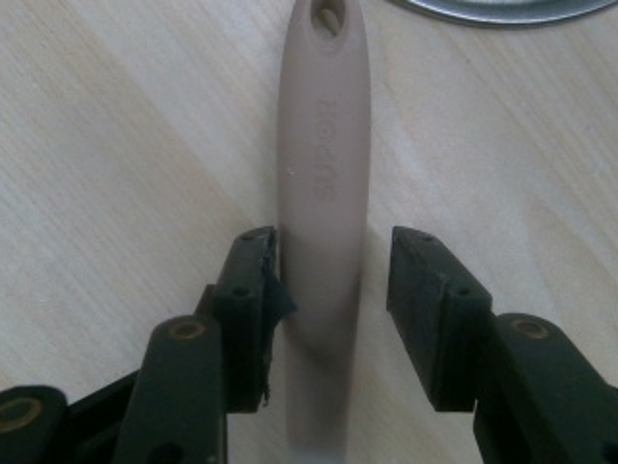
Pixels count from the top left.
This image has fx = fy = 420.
If I drew a straight line from the point at <124, 401> to the beige plastic utensil handle at <325, 165>, how long would it be?

60 millimetres.

What's the straight distance from the point at <284, 377> over to the point at <282, 116>?

68 millimetres.

Roughly how far is the point at <22, 335> from the point at <354, 298> in the actual scene?

97 millimetres.

Work out how far the beige plastic utensil handle at <325, 165> is from the camera's viewpoint.

94 millimetres.

What's the depth of the point at <124, 401> in this frame?

64 millimetres.

For this image, determine the depth of the point at <22, 335>.

119 millimetres.

